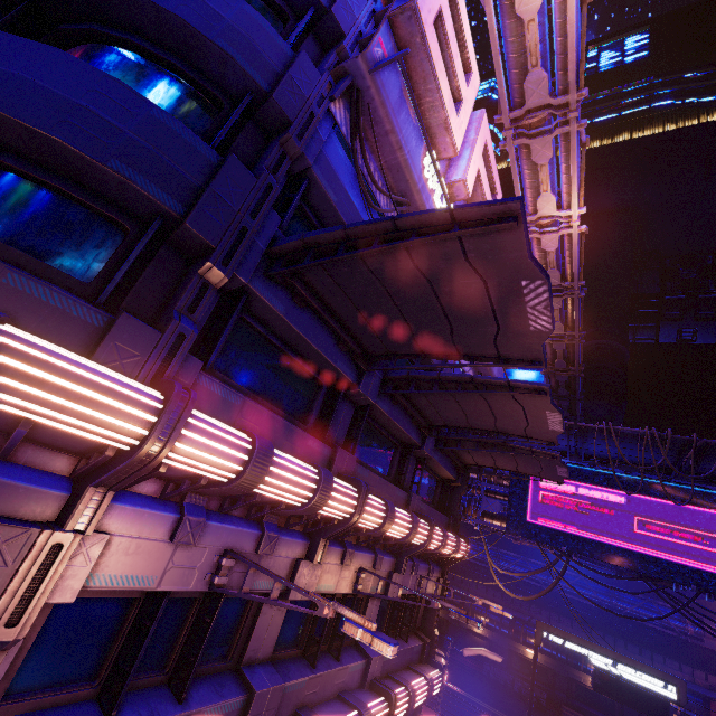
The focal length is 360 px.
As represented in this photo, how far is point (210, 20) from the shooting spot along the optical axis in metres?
5.82

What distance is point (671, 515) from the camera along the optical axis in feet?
54.8

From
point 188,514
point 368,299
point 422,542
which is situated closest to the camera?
point 188,514

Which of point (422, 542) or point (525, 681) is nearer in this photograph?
point (422, 542)

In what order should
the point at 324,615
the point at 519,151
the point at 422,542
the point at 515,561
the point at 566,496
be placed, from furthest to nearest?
the point at 515,561 > the point at 566,496 > the point at 519,151 > the point at 422,542 > the point at 324,615

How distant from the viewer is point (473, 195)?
1191 centimetres

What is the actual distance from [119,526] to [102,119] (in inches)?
210

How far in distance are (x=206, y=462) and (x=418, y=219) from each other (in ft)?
14.3

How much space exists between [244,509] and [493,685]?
1503 inches

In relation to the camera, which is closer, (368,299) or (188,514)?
(188,514)

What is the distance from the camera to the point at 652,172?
2334 inches

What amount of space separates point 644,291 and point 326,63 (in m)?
79.2

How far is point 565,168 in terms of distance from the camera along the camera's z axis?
14.9 meters

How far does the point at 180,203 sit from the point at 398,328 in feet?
14.9

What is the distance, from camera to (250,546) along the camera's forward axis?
6480 millimetres

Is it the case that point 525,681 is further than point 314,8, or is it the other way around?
point 525,681

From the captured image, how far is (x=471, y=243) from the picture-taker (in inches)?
195

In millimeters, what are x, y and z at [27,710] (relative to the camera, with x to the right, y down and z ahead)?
(-4058, 4333, 4395)

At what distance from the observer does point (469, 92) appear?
998cm

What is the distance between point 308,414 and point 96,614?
492cm

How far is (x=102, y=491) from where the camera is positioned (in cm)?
425

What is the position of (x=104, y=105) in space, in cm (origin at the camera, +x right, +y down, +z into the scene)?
(-336, -335, 475)

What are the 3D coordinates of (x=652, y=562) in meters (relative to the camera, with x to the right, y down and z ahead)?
(13.78, 9.54, 16.73)
